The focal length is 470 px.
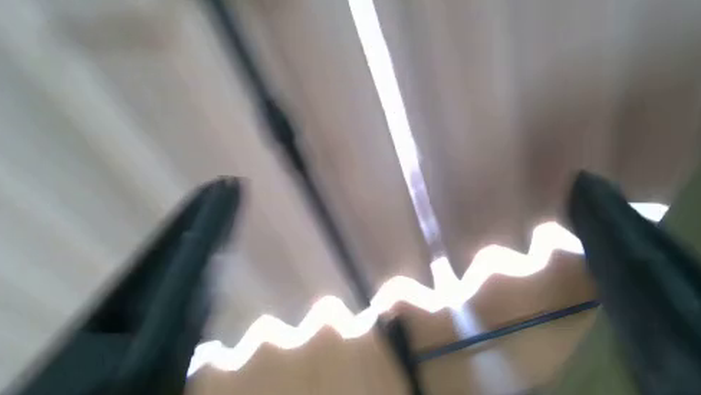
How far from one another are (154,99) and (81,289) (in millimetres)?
474

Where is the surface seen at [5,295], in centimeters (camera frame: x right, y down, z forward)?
(-64.5, 18.3, 88.5)

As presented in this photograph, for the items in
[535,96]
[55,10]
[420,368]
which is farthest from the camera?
[420,368]

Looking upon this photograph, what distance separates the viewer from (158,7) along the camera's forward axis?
563 mm

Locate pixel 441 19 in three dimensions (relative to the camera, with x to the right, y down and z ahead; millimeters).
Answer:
(126, -246, 646)

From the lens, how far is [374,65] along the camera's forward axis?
67.2cm

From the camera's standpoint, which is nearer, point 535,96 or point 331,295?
point 535,96

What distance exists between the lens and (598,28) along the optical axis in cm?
68.4

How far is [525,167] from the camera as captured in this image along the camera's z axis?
0.883 meters

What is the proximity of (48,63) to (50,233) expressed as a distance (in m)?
0.330

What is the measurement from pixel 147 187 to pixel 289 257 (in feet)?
0.999

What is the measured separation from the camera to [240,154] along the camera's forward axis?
28.91 inches

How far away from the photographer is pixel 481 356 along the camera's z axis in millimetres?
1051

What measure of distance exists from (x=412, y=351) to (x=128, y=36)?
34.50 inches

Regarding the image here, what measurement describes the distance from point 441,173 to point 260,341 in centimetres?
66.2

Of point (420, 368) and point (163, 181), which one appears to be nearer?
point (163, 181)

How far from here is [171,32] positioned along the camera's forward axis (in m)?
0.585

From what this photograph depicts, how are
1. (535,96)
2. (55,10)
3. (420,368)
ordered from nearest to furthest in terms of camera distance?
1. (55,10)
2. (535,96)
3. (420,368)

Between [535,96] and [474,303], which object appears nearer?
[535,96]

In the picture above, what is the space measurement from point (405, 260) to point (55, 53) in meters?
0.711

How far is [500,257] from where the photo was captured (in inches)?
42.41

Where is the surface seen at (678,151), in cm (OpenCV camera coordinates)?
(64.9, -9.1, 89.7)

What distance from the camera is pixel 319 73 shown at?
0.662 metres
